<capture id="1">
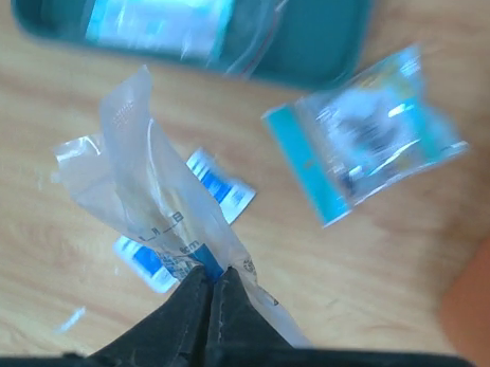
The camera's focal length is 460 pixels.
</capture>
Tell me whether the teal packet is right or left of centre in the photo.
right
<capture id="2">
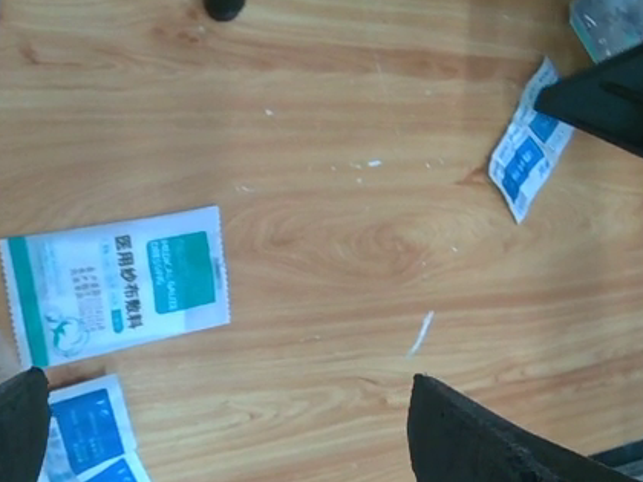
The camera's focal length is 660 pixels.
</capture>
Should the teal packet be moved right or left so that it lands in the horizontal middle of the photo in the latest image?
right
